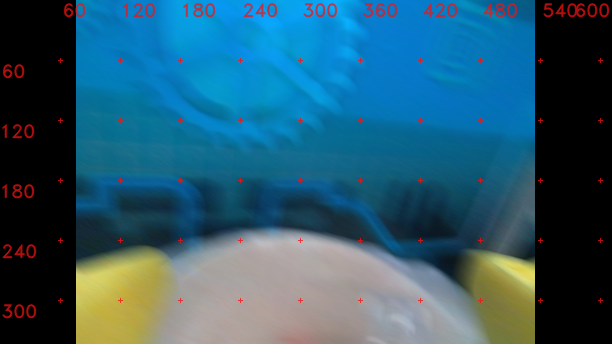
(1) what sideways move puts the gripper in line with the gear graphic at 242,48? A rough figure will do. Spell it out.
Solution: left nine centimetres
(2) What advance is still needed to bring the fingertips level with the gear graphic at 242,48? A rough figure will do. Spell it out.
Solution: thirty-two centimetres
